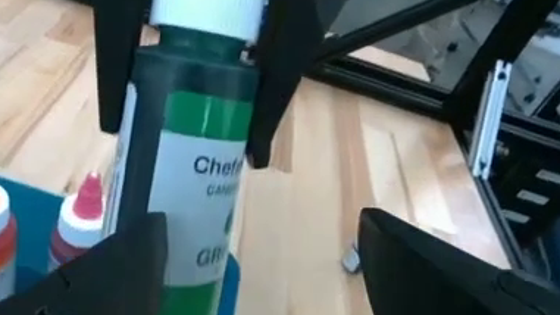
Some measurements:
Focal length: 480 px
fingertip-to-green food coloring bottle at pixel <196, 189> distance: 2 cm
